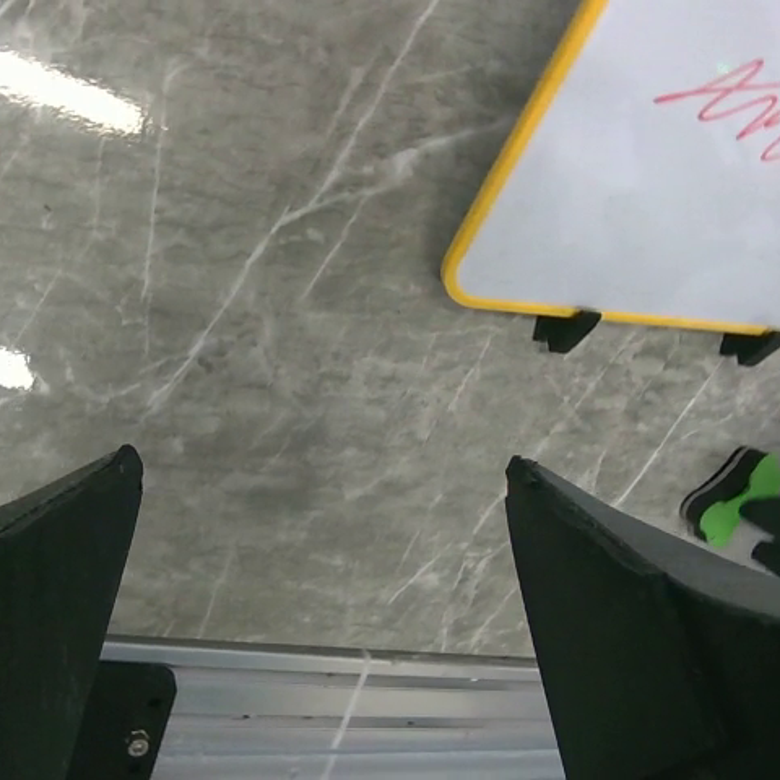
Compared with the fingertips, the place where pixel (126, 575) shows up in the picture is lower.
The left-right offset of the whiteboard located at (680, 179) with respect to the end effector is 14.7 centimetres to the right.
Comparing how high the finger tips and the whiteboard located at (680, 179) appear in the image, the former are lower.
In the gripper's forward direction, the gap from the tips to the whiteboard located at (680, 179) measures 16.5 centimetres.
